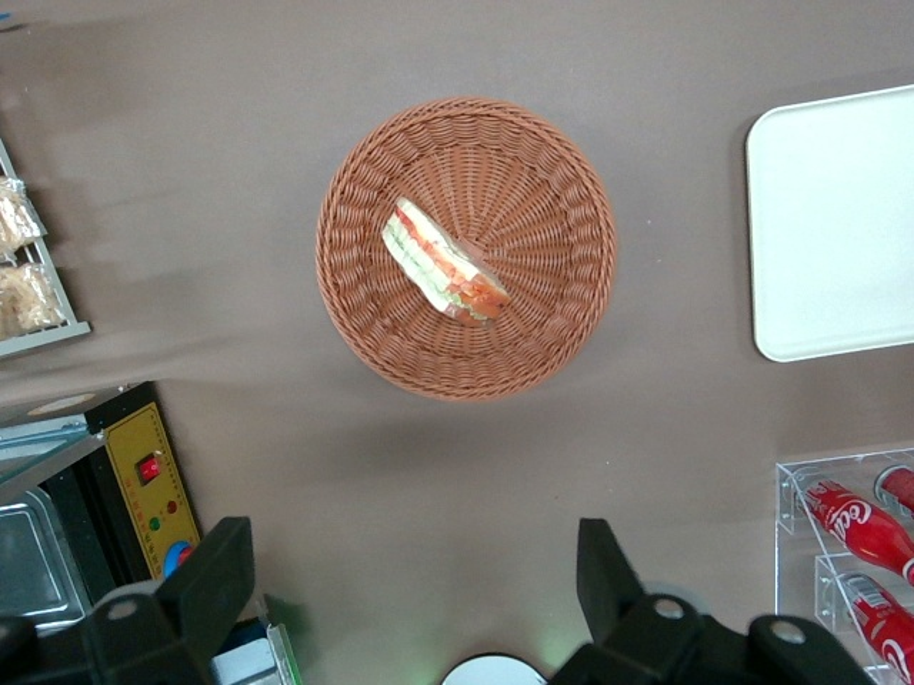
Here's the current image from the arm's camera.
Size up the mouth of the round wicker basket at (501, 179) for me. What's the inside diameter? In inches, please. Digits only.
10.8
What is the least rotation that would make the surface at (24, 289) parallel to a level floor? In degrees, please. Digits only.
12
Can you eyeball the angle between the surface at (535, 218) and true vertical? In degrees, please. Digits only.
87
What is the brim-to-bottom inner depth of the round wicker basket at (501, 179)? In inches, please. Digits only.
1.7
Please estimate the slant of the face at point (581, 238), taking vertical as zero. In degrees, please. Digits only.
35
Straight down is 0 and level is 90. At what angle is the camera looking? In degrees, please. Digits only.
12
